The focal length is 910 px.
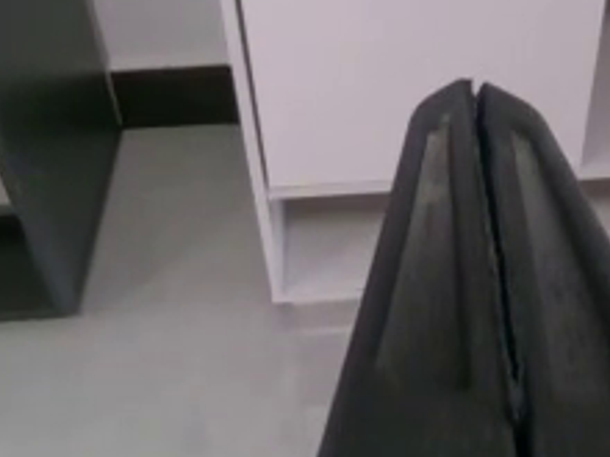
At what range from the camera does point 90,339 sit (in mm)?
618

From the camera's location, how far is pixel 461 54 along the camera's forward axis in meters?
0.472

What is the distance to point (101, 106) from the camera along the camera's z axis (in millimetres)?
704

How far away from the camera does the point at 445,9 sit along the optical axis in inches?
17.78

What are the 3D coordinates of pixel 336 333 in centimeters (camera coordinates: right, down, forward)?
(2.3, 6.8, 60.6)

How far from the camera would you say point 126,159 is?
0.732 m

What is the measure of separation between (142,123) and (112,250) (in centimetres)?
13.5

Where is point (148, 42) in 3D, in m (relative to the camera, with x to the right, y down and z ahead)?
(-0.120, -0.146, 0.715)

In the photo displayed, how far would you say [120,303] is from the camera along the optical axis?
2.081 ft

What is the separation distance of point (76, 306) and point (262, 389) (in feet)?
0.460

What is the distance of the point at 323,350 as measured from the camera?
23.64 inches

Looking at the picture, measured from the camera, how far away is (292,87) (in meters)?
0.486

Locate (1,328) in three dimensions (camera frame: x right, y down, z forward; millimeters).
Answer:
(-198, 64, 629)

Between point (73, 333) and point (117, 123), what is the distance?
0.662 feet

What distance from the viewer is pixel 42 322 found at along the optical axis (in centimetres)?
63.0
